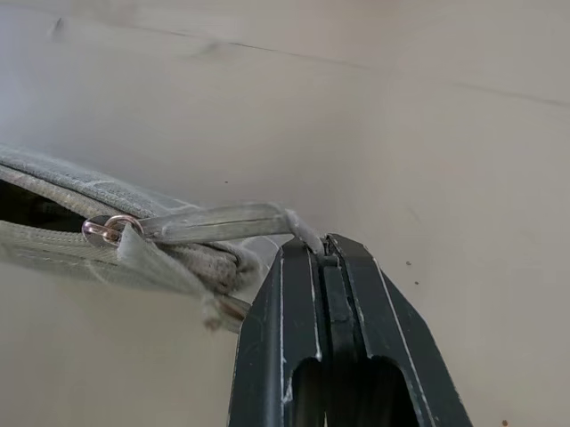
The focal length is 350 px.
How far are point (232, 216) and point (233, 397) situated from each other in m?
0.043

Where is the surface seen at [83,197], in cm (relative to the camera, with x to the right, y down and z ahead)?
(-5.7, -0.5, 10.1)

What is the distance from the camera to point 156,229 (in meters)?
0.090

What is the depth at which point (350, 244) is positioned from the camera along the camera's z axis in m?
0.084

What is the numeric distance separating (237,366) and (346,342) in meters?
0.019

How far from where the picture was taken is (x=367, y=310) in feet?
0.208

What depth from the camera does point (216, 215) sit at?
8.7 cm

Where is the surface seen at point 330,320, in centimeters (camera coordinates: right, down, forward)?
(0.9, 1.9, 6.2)

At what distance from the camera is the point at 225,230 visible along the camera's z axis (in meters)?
0.086

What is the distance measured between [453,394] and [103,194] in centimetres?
9.7

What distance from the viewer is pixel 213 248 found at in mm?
96

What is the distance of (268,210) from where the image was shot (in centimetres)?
8.6

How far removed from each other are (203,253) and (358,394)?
53mm

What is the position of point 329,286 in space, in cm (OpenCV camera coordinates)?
(1.0, 1.4, 6.8)

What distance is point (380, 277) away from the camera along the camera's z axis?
7.1cm

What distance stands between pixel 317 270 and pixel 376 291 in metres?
0.013

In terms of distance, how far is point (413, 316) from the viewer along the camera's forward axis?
64 millimetres
